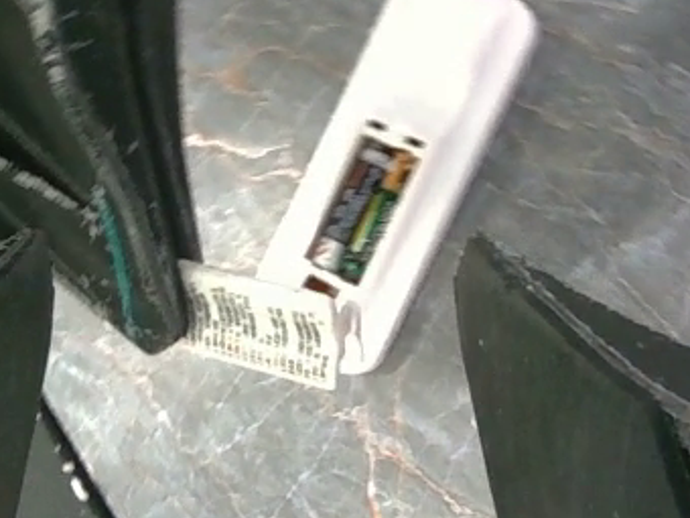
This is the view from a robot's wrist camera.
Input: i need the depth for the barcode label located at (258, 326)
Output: Roughly 6.9 inches
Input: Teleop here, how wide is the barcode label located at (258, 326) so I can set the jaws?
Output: Roughly 1.2 inches
